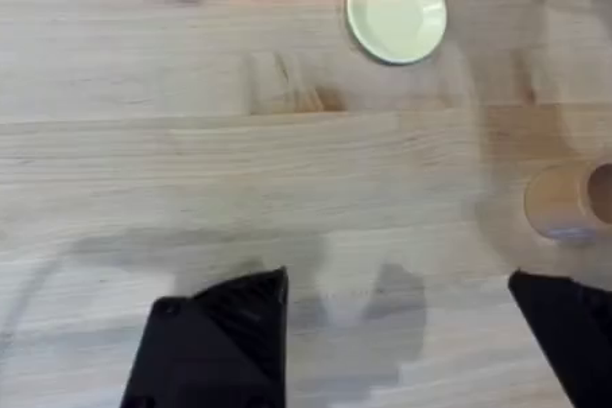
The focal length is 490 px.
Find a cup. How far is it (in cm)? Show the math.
Location: (584, 201)
Edges: (576, 162), (590, 236)
Span in the image = sqrt((590 - 576)^2 + (236 - 162)^2) = 75 px
Actual span: about 5.5 cm
Distance from the camera = focal length * actual span / span in the image = 490 * 5.5 / 75 = 35.9 cm
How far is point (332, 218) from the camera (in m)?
0.368
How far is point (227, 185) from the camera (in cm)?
35.4
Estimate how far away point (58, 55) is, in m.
0.334
